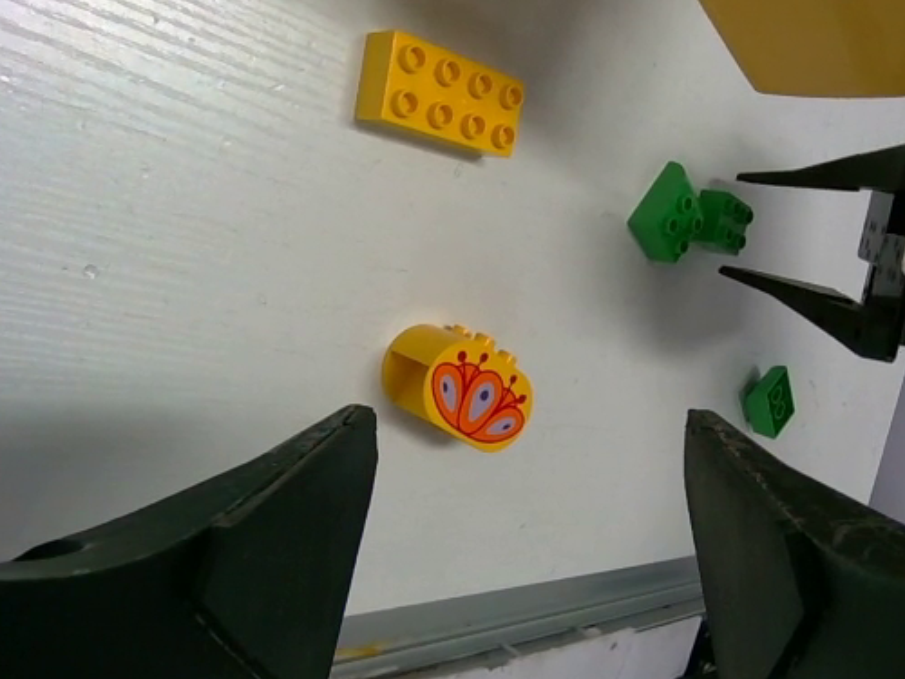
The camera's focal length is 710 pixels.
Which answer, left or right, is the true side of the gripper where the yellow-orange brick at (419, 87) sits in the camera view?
Left
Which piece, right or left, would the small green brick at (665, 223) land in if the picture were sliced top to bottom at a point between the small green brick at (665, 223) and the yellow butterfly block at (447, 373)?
Right
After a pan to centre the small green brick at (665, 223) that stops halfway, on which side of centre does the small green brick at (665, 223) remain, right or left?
Right
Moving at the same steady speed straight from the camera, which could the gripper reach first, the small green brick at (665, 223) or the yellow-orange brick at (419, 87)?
The yellow-orange brick
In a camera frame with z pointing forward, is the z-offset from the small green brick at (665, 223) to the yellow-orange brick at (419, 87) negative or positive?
Negative
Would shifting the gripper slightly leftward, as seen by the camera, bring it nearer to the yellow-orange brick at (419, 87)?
Yes
